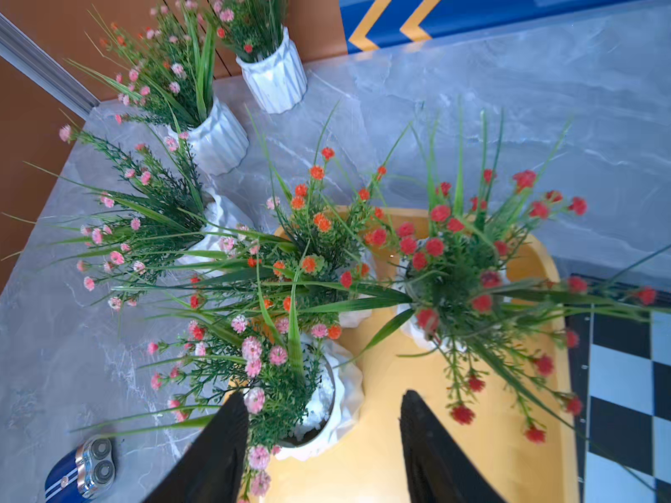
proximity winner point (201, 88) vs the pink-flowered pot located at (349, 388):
the pink-flowered pot located at (349, 388)
